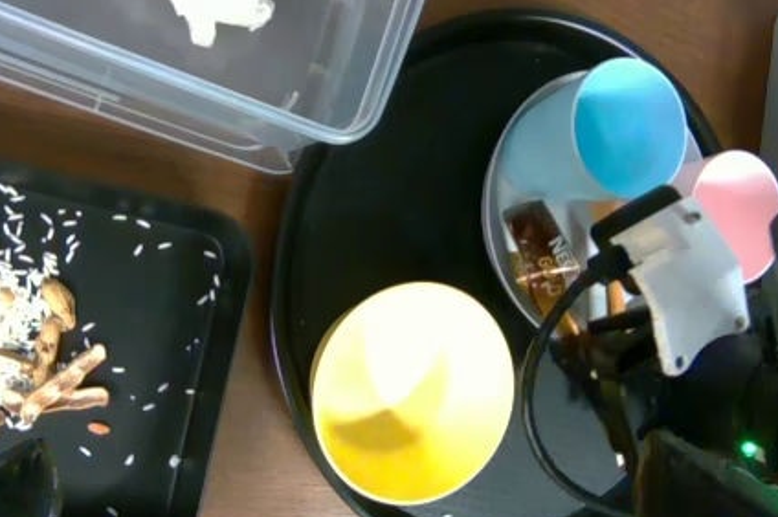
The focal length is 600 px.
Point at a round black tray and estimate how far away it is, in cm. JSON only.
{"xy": [380, 228], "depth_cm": 36.5}
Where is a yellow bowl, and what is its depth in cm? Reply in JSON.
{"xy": [413, 363], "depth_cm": 36.9}
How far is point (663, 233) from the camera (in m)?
0.269
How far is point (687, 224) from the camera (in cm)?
27.0
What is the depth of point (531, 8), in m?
0.406
